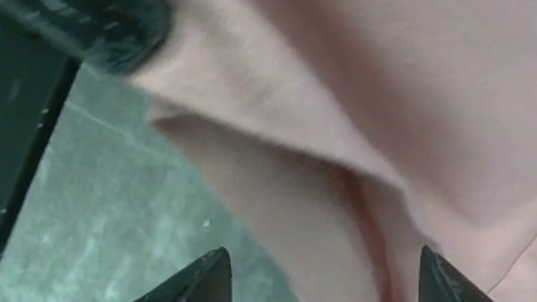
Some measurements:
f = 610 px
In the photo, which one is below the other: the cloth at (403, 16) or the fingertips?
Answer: The fingertips
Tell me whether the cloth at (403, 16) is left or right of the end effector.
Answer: Right
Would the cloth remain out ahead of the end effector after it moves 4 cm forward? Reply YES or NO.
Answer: NO
